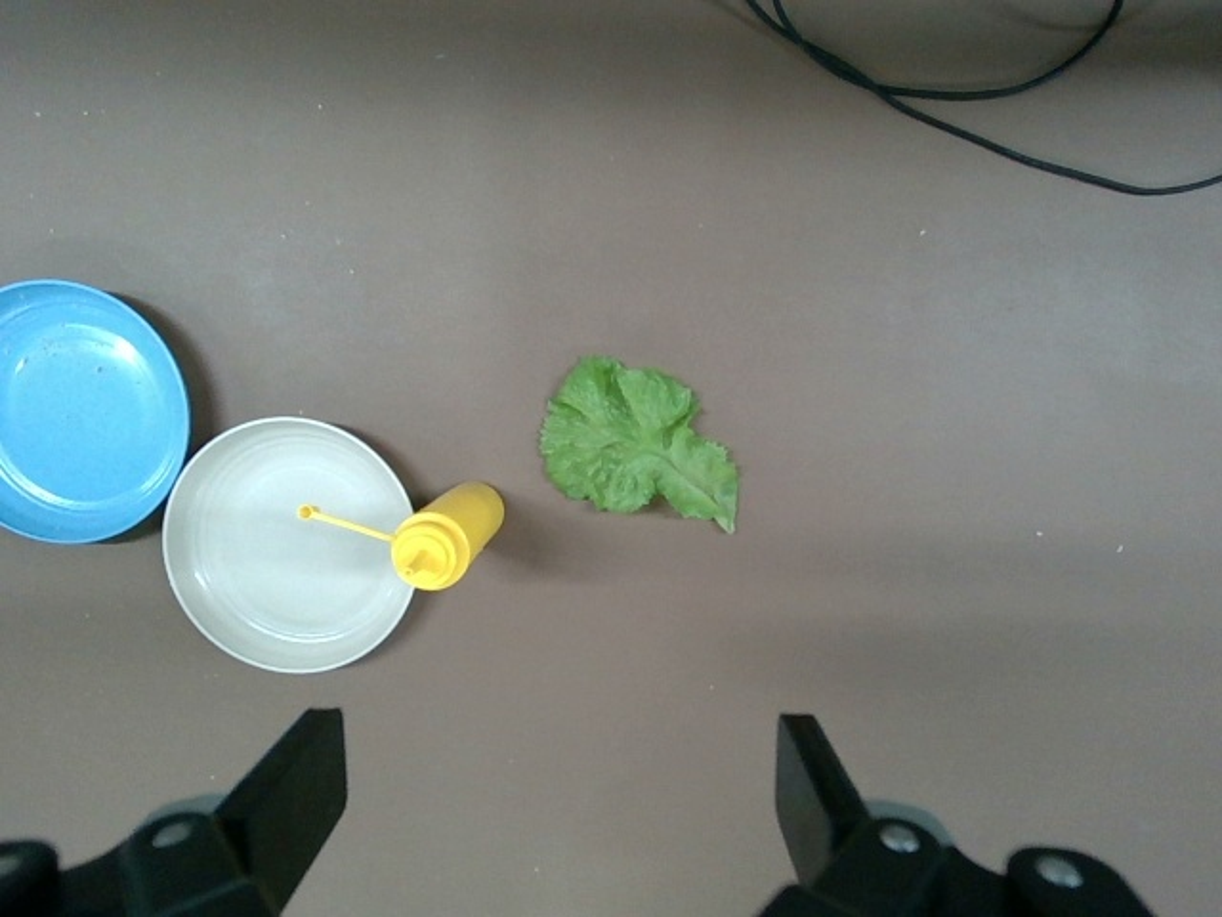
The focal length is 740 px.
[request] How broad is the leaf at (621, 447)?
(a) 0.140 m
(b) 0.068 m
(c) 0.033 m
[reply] (a) 0.140 m
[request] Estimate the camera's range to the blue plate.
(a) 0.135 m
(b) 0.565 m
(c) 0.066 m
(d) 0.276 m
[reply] (b) 0.565 m
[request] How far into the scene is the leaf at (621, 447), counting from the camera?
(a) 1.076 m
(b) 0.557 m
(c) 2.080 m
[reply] (b) 0.557 m
